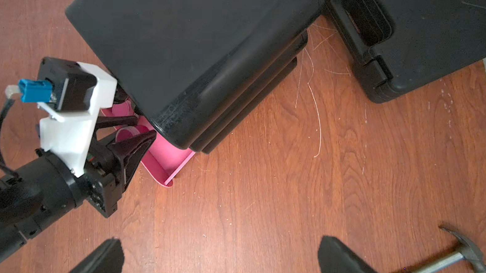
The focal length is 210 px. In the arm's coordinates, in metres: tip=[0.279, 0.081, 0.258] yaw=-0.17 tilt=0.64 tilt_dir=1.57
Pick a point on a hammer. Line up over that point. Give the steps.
Hammer: pixel (450, 261)
Spot straight below the gripper: (242, 193)
Gap right in the image ≈ 0.276 m
Gap up in the image ≈ -0.075 m
Image right, in the arm's axes = (cos(yaw), sin(yaw)) = (cos(-0.17), sin(-0.17)) = (0.986, -0.169)
Image up, in the arm's axes = (-sin(yaw), cos(yaw)) = (0.169, 0.986)
Move = gap right × image right + gap up × image up = 0.276 × (0.986, -0.169) + (-0.075) × (0.169, 0.986) = (0.259, -0.121) m
Goal = tip + move = (0.279, 0.081) + (0.259, -0.121) = (0.538, -0.040) m
Length of the move = √(0.259² + (-0.121)²) = 0.286 m
Lined up already (within 0.02 m)? 0.286 ≥ 0.02, so no
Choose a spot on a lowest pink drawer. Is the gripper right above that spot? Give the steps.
Lowest pink drawer: pixel (167, 159)
Spot straight below the gripper: (242, 193)
Gap right in the image ≈ -0.128 m
Gap up in the image ≈ 0.050 m
Image right, in the arm's axes = (cos(yaw), sin(yaw)) = (cos(-0.17), sin(-0.17)) = (0.986, -0.169)
Image up, in the arm's axes = (-sin(yaw), cos(yaw)) = (0.169, 0.986)
Move = gap right × image right + gap up × image up = -0.128 × (0.986, -0.169) + 0.050 × (0.169, 0.986) = (-0.118, 0.071) m
Goal = tip + move = (0.279, 0.081) + (-0.118, 0.071) = (0.161, 0.152) m
Length of the move = √((-0.118)² + 0.071²) = 0.138 m
Lined up (within 0.02 m)? 0.138 ≥ 0.02, so no
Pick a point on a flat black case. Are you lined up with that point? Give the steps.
Flat black case: pixel (417, 14)
Spot straight below the gripper: (242, 193)
Gap right in the image ≈ 0.234 m
Gap up in the image ≈ 0.225 m
Image right, in the arm's axes = (cos(yaw), sin(yaw)) = (cos(-0.17), sin(-0.17)) = (0.986, -0.169)
Image up, in the arm's axes = (-sin(yaw), cos(yaw)) = (0.169, 0.986)
Move = gap right × image right + gap up × image up = 0.234 × (0.986, -0.169) + 0.225 × (0.169, 0.986) = (0.269, 0.182) m
Goal = tip + move = (0.279, 0.081) + (0.269, 0.182) = (0.548, 0.263) m
Length of the move = √(0.269² + 0.182²) = 0.325 m
Lined up (within 0.02 m)? 0.325 ≥ 0.02, so no
